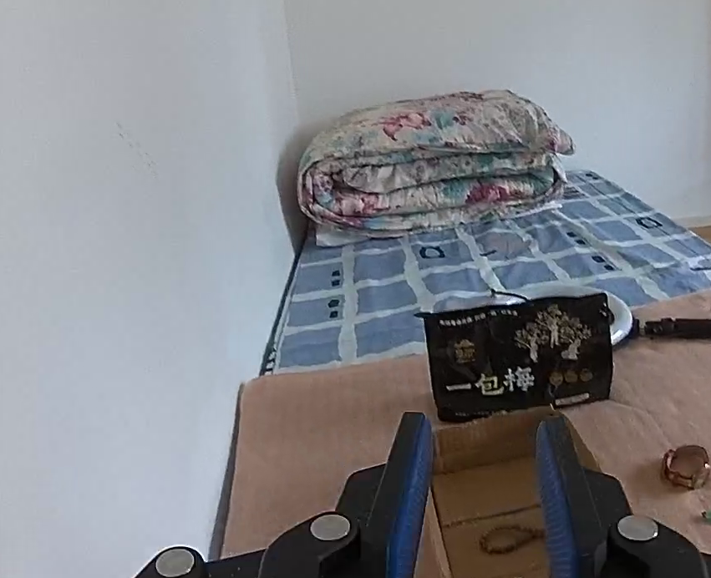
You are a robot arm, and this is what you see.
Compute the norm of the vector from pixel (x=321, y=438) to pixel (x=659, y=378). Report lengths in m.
0.48 metres
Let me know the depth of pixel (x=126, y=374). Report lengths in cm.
47 centimetres
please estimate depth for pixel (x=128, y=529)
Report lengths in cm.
40 centimetres
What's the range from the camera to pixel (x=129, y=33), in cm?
51 centimetres
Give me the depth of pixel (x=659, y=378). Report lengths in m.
0.63 metres
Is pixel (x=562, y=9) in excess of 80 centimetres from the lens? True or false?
true
